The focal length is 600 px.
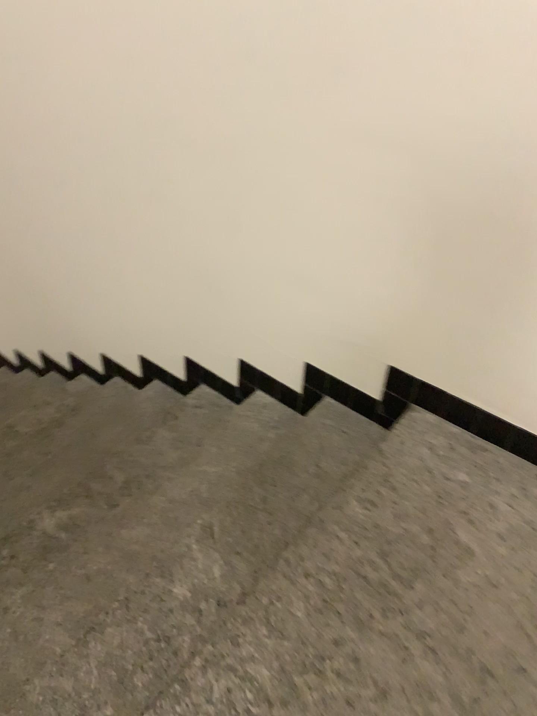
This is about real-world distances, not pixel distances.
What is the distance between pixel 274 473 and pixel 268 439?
24 cm

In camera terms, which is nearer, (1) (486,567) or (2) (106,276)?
(1) (486,567)

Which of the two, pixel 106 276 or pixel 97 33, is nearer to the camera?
pixel 97 33

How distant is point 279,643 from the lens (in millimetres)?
1255

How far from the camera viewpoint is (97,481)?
213cm

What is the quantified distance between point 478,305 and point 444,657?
0.83 meters

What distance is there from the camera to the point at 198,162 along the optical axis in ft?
6.22

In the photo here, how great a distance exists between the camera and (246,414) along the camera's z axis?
7.34ft

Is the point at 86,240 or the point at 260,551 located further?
the point at 86,240

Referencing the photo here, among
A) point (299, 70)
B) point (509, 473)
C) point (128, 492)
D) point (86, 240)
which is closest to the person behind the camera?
point (299, 70)

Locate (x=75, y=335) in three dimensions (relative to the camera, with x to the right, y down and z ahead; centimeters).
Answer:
(-97, -7, 303)

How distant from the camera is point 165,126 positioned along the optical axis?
1.90 m

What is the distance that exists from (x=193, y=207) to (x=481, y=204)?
989 mm

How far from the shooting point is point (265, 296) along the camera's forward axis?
2018 millimetres

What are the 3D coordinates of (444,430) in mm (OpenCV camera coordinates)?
(523, 237, 1760)

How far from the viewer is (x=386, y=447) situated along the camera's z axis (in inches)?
67.2

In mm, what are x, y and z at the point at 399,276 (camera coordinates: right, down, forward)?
(366, -203, 1646)

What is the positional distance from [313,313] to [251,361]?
40 cm

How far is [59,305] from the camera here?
2.96 metres

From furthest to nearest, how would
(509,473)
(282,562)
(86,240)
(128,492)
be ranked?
(86,240) > (128,492) > (509,473) > (282,562)

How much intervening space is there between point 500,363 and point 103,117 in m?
1.53

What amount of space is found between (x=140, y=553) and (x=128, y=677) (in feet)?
1.24

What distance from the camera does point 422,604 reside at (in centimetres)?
134
